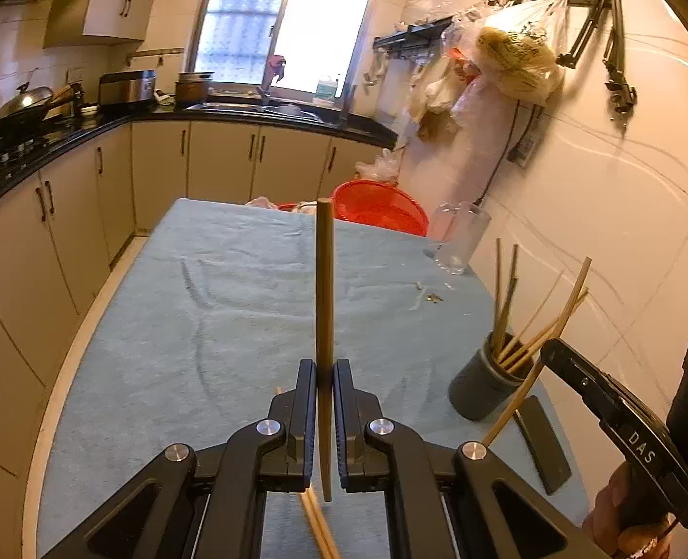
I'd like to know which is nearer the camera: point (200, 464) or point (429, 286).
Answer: point (200, 464)
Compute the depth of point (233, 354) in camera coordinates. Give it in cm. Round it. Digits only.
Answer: 33
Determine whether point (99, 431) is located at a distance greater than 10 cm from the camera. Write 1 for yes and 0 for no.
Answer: 1
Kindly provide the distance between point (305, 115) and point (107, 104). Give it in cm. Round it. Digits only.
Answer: 114
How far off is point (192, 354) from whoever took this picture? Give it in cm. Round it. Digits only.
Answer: 31
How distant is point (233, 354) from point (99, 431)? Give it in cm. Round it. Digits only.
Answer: 19
